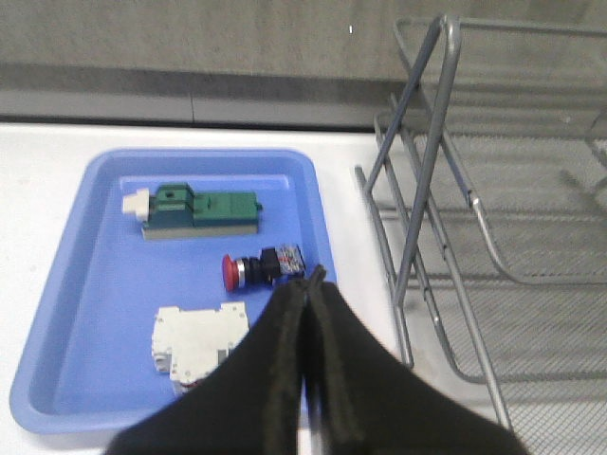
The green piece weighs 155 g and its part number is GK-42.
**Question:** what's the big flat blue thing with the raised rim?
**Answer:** It's a shallow tray.

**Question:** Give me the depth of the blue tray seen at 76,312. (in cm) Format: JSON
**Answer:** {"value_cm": 42.7}

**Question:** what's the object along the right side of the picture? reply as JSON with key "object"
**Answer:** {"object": "metal wire rack"}

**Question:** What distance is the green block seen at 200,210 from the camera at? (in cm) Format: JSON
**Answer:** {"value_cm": 49.0}

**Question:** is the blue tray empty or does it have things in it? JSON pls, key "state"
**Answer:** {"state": "has things in it"}

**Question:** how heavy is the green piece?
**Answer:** The green piece weighs 155 g.

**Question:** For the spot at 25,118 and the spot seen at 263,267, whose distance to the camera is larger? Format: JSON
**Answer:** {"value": "spot at 25,118"}

